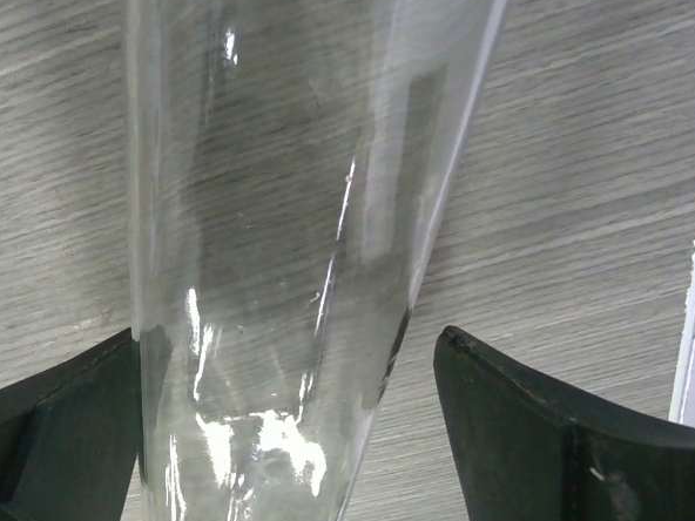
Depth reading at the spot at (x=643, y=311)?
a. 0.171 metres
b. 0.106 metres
a. 0.171 metres
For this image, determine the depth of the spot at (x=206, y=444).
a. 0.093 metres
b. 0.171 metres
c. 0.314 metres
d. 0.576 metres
b. 0.171 metres
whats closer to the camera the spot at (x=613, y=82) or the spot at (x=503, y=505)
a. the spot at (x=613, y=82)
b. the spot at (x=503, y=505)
b. the spot at (x=503, y=505)
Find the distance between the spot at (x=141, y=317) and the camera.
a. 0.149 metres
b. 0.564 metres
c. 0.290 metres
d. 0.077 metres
a. 0.149 metres
